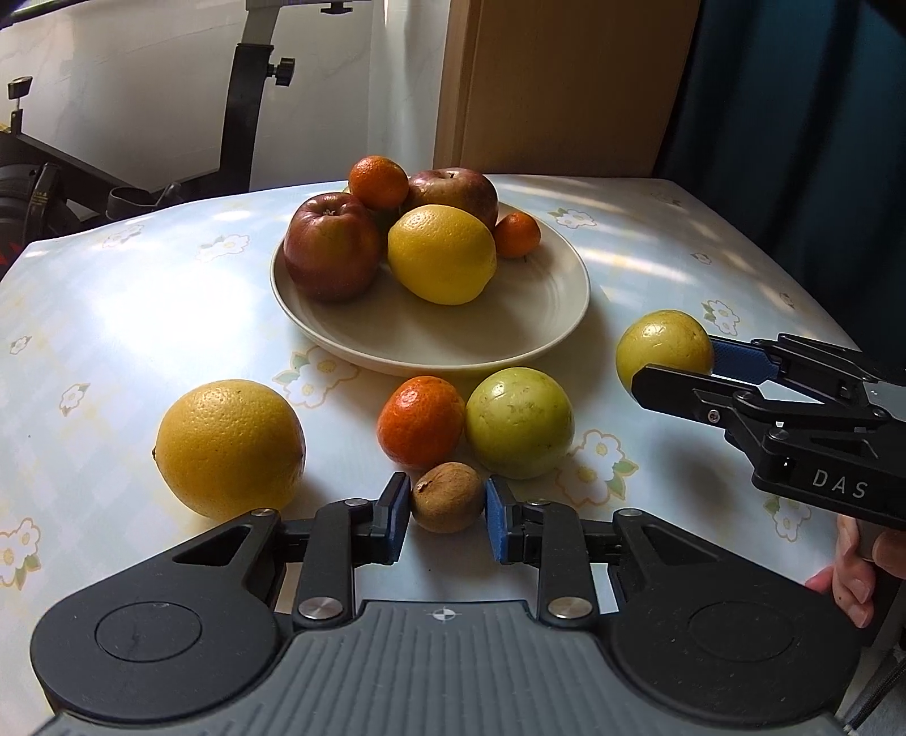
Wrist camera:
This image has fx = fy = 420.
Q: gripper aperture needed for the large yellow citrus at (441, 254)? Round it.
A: About 6cm
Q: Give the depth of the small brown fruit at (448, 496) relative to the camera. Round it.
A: About 14cm
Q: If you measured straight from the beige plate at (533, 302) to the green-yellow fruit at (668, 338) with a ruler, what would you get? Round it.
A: About 11cm
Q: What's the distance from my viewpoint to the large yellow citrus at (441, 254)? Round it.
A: About 21cm
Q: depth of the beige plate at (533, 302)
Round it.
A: About 26cm
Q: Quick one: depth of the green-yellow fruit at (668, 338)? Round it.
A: About 16cm
